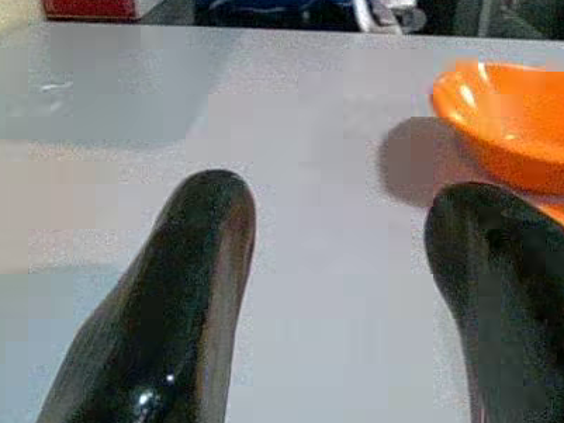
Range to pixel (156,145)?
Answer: approximately 47.0 centimeters
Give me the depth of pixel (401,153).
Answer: approximately 45.1 centimeters
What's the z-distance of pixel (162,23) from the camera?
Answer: approximately 81.5 centimeters
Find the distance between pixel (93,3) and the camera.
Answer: approximately 81.7 centimeters
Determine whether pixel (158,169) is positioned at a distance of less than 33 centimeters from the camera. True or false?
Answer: false
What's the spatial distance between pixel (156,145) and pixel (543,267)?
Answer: approximately 42.6 centimeters
